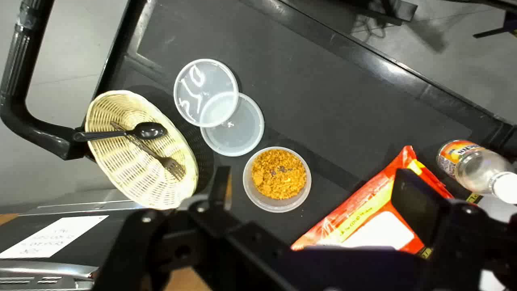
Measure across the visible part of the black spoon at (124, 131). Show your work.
Real span ≈ 15.6 cm
Edges: (75, 133), (166, 130)
Span in pixels = √((166 - 75)² + (133 - 130)²) = 91 px
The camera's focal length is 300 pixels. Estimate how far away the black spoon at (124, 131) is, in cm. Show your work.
Depth = focal length × real span / span in pixels = 300 × 15.6 / 91 = 51.4 cm
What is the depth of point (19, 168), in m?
1.579
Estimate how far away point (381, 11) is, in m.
0.460
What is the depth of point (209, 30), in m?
0.508
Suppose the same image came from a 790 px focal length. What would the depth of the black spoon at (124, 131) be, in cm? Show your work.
Depth = focal length × real span / span in pixels = 790 × 15.6 / 91 = 135.4 cm
